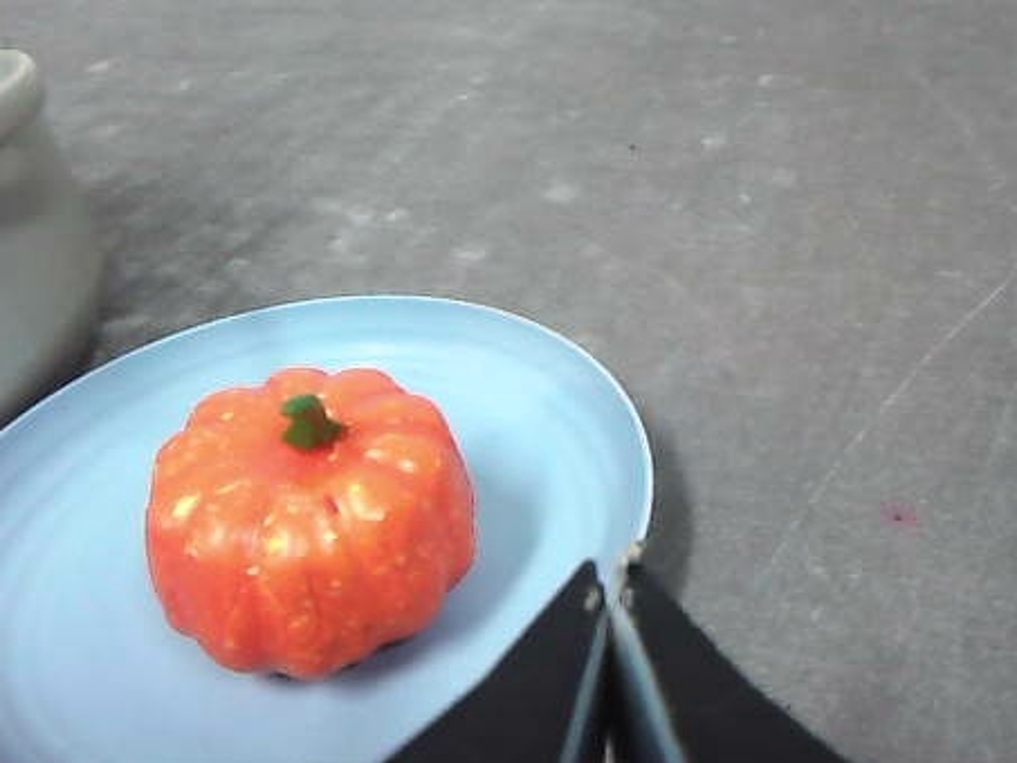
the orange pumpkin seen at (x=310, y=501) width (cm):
7.5
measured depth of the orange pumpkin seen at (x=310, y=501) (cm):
22.9
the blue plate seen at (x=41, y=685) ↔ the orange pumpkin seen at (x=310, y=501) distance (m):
0.093
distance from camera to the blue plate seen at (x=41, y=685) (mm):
255
